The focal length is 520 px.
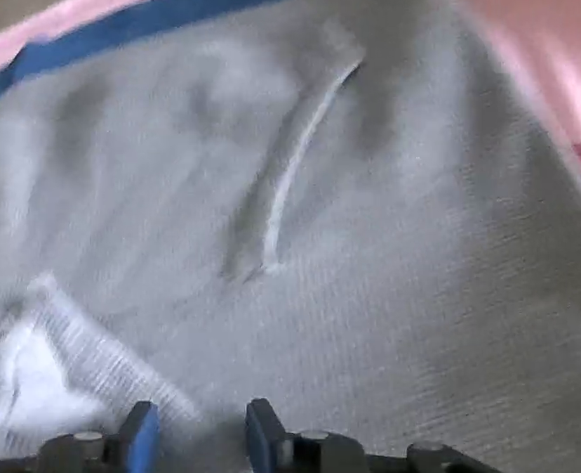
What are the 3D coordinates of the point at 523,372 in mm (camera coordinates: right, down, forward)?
(74, 40, 150)

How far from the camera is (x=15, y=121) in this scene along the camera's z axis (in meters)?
0.295

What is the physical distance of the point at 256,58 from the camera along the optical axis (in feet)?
0.881

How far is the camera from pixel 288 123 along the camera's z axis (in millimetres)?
238

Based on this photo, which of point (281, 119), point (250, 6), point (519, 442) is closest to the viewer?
point (519, 442)

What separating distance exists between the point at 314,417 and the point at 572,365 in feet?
0.281

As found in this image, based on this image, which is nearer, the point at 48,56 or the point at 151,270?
the point at 151,270

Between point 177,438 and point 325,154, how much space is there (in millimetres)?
129

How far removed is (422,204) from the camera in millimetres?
198

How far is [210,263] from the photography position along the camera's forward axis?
0.208 metres

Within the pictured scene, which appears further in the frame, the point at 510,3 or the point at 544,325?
the point at 510,3

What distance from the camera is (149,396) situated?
0.560 ft

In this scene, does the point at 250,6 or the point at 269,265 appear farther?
the point at 250,6

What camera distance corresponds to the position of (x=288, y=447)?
0.101 metres

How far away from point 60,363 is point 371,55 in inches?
7.72

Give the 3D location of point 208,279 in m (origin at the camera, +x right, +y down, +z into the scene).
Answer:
(-0.032, 0.017, 0.204)

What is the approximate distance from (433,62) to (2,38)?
0.388 m

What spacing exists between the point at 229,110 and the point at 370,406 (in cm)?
15.7

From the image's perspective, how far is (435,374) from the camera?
16.1 centimetres

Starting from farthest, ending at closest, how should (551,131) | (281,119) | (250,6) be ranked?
(250,6)
(281,119)
(551,131)

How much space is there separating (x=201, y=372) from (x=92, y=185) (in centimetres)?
12.1

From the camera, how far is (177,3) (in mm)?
339

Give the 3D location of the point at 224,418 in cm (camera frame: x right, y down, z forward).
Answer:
(-2.1, 6.1, 16.8)
